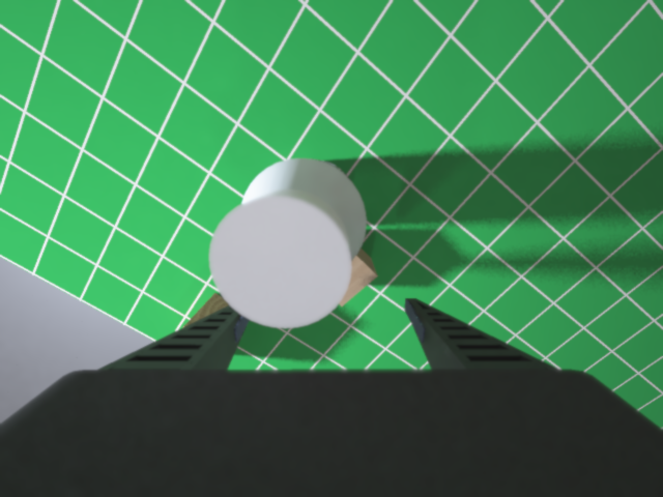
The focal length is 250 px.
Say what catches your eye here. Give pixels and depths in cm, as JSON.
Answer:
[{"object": "bottle", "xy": [289, 243], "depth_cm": 5.2}]

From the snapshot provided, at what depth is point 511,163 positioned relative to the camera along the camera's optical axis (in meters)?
0.168

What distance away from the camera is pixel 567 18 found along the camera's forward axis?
0.143 m

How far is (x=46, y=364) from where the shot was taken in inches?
39.87

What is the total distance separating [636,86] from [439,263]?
6.06 inches

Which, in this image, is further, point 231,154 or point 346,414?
point 231,154

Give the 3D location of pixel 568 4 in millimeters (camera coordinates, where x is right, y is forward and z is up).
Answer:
(131, 141, 135)

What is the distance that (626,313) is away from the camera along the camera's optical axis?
202 millimetres

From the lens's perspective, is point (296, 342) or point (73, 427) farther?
point (296, 342)

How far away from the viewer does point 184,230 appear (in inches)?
7.33

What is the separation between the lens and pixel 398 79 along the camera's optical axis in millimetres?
154

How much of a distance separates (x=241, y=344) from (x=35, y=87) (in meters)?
0.220

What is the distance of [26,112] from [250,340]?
0.215 m

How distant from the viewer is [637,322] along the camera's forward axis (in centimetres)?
20.4

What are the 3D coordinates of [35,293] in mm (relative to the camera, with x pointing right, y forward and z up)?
(-1059, 909, -161)

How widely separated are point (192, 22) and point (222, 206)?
4.18 inches

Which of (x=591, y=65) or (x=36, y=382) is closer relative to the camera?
(x=591, y=65)

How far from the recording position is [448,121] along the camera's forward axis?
160mm
